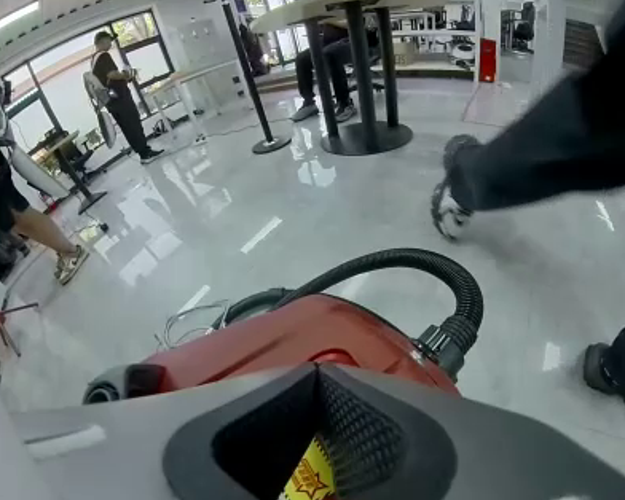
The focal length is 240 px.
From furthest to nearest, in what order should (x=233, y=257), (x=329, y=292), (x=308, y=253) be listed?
(x=233, y=257) > (x=308, y=253) > (x=329, y=292)

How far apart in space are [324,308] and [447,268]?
26.4 cm

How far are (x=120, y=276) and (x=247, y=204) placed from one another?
27.70 inches

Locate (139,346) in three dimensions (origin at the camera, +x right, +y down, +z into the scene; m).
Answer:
(-0.563, 0.310, 0.661)

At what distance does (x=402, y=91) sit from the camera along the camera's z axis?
2038 millimetres

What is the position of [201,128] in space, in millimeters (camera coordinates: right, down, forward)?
(-1521, -1668, 2962)

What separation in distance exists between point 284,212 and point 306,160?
471mm

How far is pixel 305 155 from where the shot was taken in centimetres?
133.0

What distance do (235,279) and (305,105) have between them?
67.78 inches

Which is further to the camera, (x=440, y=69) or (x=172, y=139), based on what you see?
(x=172, y=139)

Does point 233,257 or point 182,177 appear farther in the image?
point 182,177

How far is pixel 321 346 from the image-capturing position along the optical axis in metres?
0.122

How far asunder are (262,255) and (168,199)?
1.034 metres

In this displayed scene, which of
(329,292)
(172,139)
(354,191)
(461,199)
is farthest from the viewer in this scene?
(172,139)

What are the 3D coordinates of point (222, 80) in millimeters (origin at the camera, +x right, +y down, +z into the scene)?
(-1876, -3502, 4257)

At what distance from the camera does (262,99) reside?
10.932 feet

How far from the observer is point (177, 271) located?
2.866 ft

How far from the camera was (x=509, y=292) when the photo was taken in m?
0.496

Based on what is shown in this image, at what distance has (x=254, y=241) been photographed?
2.896 feet

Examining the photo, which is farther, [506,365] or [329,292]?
[329,292]

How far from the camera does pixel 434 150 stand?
3.491ft

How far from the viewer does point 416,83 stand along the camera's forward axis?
2.234m

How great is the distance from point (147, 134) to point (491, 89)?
549.5 centimetres
